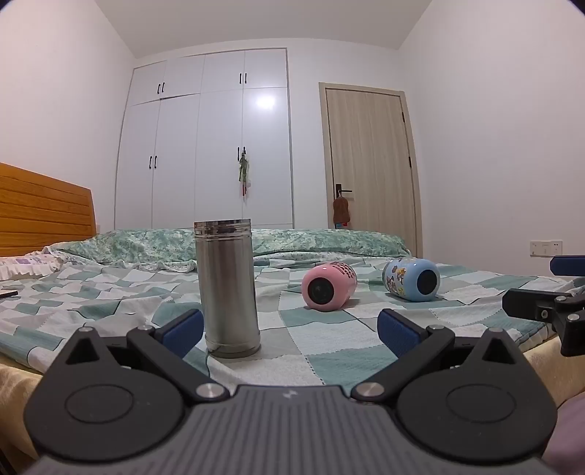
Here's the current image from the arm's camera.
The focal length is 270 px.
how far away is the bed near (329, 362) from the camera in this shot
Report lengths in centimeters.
24.0
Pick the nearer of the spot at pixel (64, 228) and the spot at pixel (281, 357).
spot at pixel (281, 357)
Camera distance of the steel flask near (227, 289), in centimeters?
26.9
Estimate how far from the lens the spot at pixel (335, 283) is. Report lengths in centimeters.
44.4
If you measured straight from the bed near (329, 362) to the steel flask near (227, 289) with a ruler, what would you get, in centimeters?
12.3
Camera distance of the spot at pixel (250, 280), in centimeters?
28.7
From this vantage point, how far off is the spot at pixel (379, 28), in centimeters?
213.3
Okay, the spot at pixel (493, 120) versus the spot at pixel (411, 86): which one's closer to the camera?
spot at pixel (493, 120)
